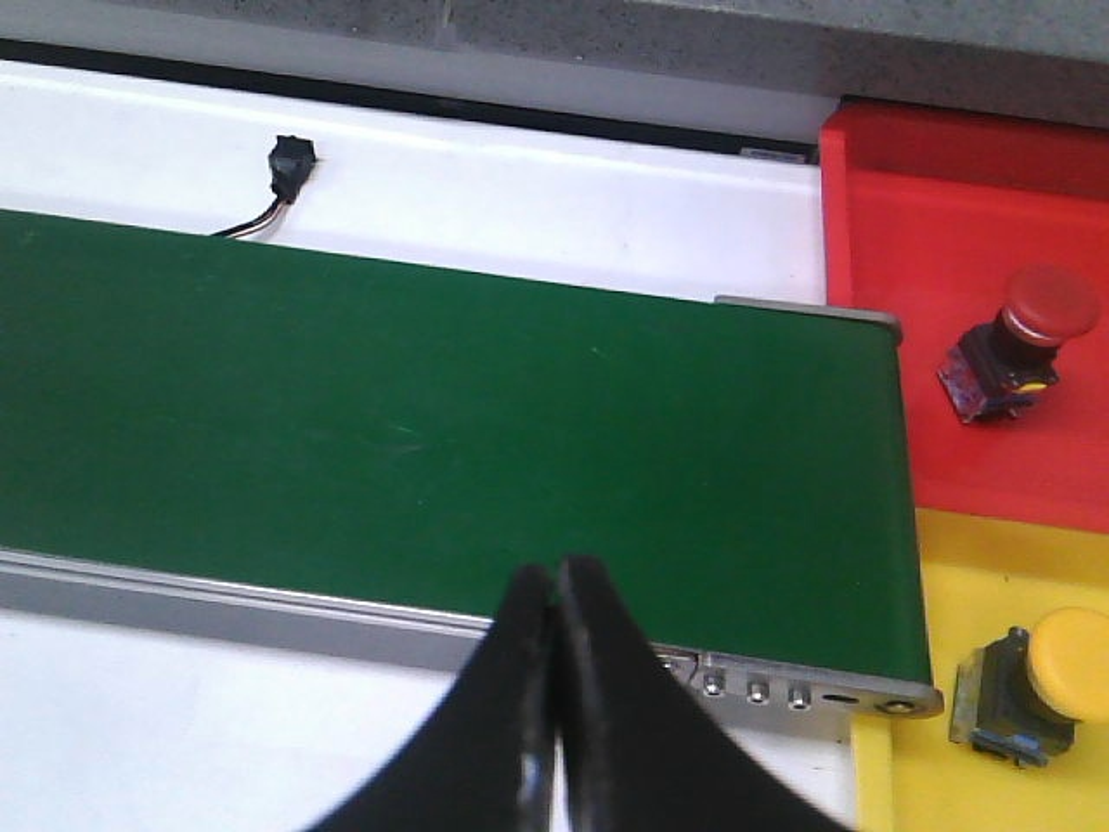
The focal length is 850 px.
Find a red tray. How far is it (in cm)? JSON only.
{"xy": [941, 200], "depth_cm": 48.3}
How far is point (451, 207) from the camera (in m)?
0.47
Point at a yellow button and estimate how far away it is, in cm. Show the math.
Pixel: (1068, 645)
Endpoints: (1068, 609), (1068, 716)
Size in the image = 716 − 609 = 107 px
Real size ≈ 3.5 cm
Distance = focal length × real size / size in the image = 850 × 3.5 / 107 = 27.8 cm
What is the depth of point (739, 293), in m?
0.45
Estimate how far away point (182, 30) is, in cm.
50.5
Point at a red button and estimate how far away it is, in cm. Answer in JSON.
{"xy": [1052, 304], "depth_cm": 34.8}
